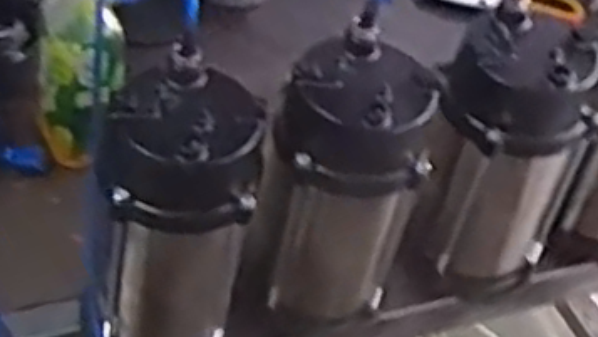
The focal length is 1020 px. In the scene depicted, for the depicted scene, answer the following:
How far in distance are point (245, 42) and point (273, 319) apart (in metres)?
0.448

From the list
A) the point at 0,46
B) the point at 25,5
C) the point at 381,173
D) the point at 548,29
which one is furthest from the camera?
the point at 25,5

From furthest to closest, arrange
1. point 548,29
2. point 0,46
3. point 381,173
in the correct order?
1. point 0,46
2. point 548,29
3. point 381,173

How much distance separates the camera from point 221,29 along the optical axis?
1.244 metres

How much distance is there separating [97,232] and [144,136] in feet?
0.340

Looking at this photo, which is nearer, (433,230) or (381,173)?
(381,173)

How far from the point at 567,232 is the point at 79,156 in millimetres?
479

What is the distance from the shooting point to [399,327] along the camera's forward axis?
0.961 m

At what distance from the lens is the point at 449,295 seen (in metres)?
0.954

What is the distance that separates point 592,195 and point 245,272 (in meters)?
0.351

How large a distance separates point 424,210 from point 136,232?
0.267 meters

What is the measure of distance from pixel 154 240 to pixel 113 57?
22.0cm

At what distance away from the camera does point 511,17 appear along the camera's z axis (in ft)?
2.814

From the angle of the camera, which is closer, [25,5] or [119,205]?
[119,205]

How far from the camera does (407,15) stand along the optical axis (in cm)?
133.3

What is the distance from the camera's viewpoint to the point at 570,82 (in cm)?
81.3

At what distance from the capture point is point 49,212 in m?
0.999

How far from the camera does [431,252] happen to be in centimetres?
92.4

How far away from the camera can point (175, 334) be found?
2.731ft

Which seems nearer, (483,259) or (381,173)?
(381,173)

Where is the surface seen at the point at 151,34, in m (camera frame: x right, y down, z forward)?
(-0.177, -0.161, 1.223)

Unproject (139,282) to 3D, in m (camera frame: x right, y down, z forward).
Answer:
(-0.125, 0.090, 0.798)

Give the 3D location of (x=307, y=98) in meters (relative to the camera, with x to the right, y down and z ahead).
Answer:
(0.006, -0.053, 0.774)
